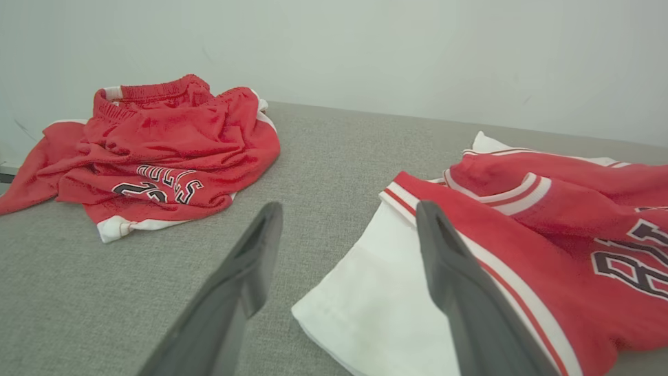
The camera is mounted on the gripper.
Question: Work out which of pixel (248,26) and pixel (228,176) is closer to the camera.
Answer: Looks like pixel (228,176).

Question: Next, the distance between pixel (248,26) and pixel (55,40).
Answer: It comes to 37.0 centimeters.

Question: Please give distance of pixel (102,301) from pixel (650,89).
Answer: roughly 81.3 centimeters

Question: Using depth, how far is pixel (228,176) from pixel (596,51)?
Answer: roughly 62.3 centimeters

